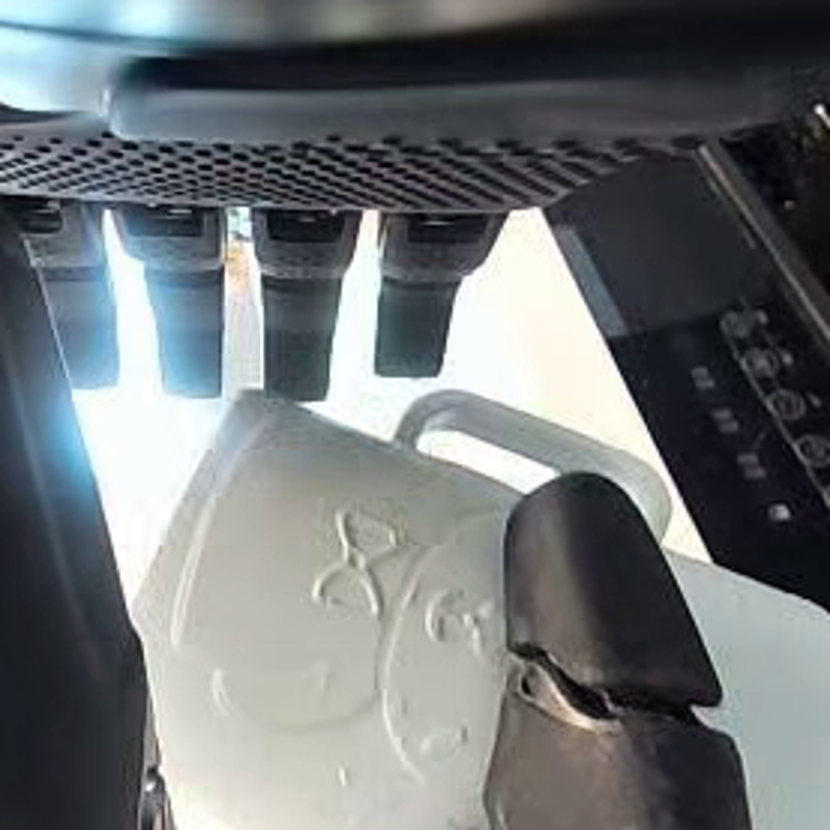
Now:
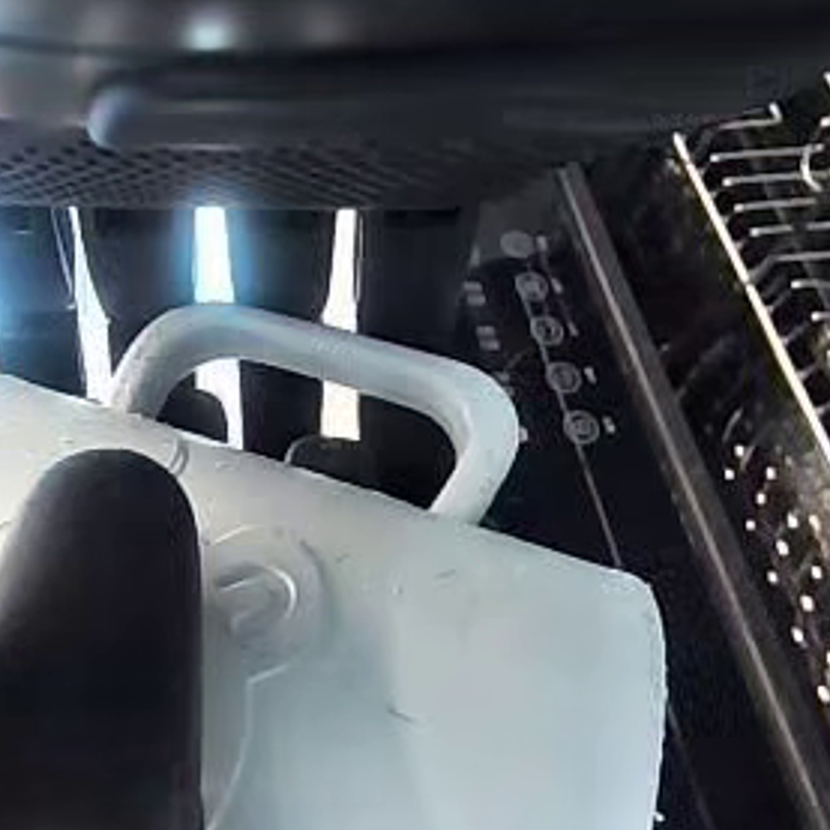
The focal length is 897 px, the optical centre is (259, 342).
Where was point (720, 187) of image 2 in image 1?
out of view
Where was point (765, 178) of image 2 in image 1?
out of view
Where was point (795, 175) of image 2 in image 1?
out of view
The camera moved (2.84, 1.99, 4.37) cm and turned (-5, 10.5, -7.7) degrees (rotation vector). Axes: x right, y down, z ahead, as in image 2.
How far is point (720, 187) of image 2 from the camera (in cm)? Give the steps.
Same point in image 1: out of view, so can't triangulate
Depth ≈ 48.2 cm
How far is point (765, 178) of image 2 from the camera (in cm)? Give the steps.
Same point in image 1: out of view, so can't triangulate
Depth ≈ 48.1 cm
